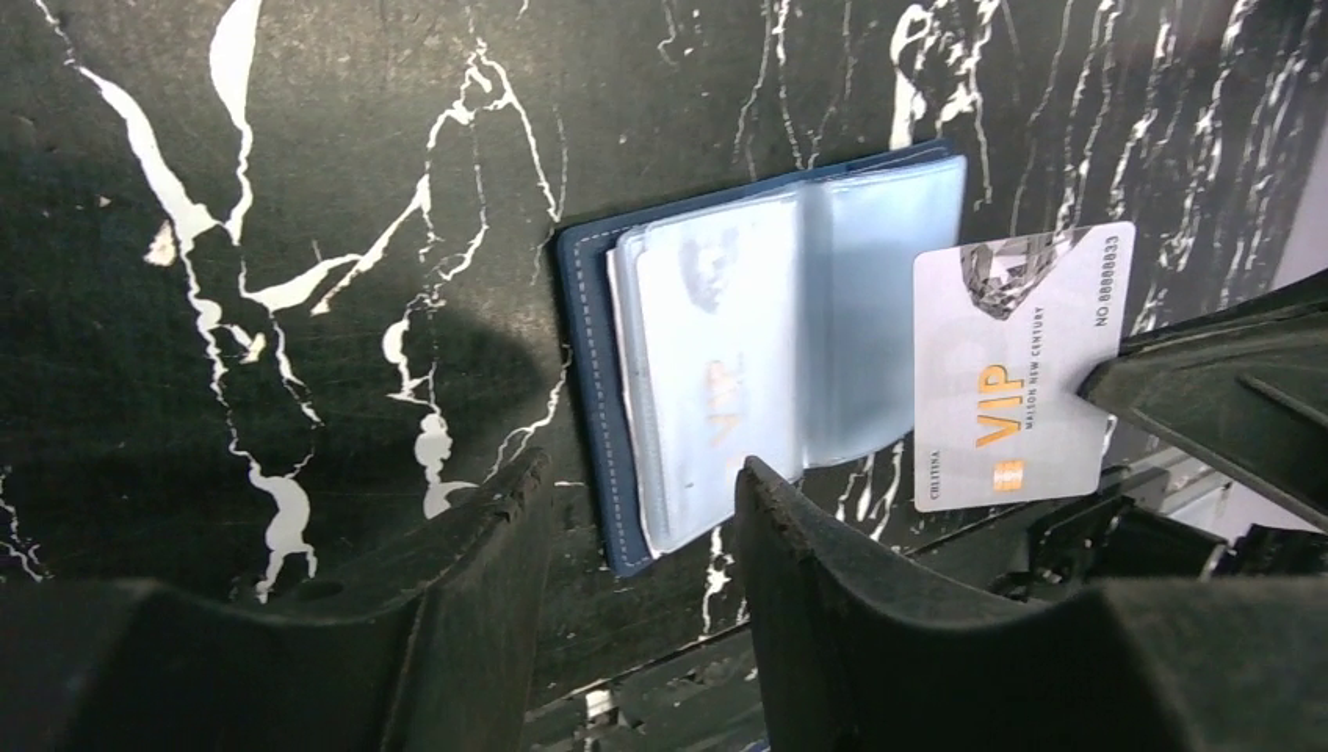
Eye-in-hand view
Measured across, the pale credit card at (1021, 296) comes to 4.9 cm.
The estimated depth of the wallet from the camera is 18.8 cm.
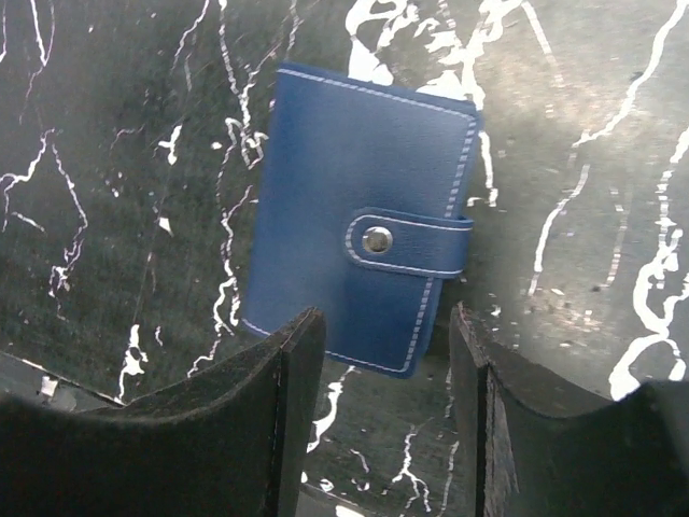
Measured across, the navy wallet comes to 8.0 cm.
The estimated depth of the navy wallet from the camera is 16.5 cm.
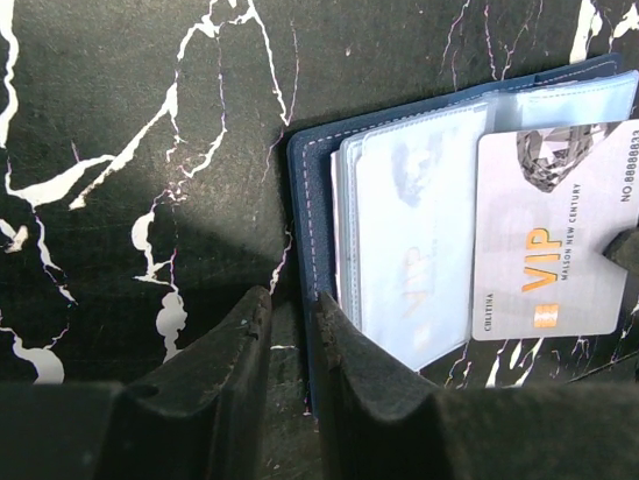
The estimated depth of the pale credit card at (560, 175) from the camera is 16.6 cm.
